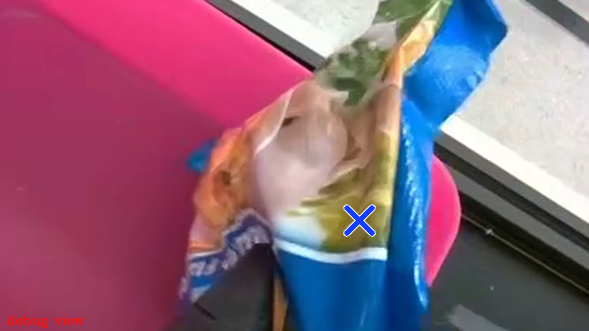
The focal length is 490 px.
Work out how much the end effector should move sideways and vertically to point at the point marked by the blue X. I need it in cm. right 0.3 cm, up 2.3 cm
